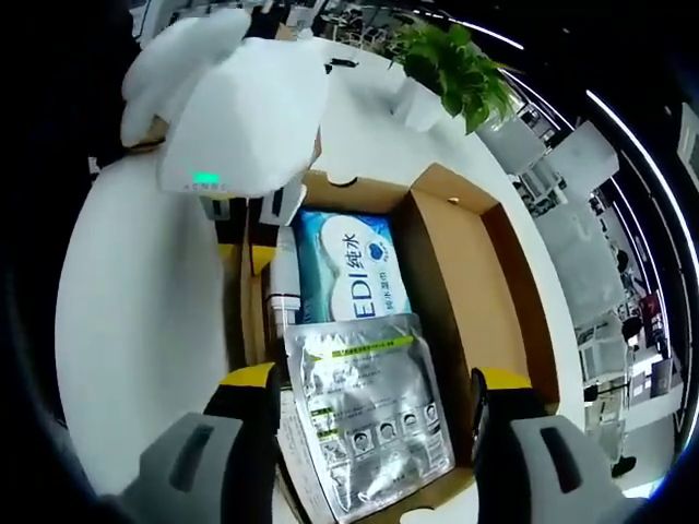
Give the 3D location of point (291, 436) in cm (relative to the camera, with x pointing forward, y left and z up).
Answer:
(10.9, 4.6, -10.6)

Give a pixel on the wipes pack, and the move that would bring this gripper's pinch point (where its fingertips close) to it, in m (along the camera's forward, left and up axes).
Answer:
(355, 273), offset (0.061, 0.019, 0.049)

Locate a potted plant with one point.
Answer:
(448, 71)

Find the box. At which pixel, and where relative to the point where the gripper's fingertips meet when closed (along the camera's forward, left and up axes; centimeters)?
[470,273], offset (9.5, -9.7, 4.7)

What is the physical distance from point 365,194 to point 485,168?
653 mm

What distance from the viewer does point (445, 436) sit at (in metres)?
0.153

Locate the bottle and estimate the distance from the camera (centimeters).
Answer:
(284,300), 18.4 centimeters

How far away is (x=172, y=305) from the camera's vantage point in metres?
0.164

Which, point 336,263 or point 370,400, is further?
point 336,263

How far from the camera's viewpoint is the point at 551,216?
663 millimetres

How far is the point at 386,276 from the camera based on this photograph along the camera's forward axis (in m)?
0.203

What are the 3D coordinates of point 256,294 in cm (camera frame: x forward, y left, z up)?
(19.9, 10.2, -2.7)

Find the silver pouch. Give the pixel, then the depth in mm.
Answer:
(371, 404), 143 mm

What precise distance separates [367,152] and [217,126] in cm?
38.4

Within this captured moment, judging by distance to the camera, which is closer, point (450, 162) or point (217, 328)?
point (217, 328)

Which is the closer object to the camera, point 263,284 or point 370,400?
point 370,400

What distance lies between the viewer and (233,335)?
183 millimetres

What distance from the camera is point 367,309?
179 millimetres

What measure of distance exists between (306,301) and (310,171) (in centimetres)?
11.0

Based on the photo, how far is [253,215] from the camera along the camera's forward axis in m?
0.152

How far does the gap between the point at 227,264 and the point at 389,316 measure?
16.8 centimetres

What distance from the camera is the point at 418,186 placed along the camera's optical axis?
232 mm
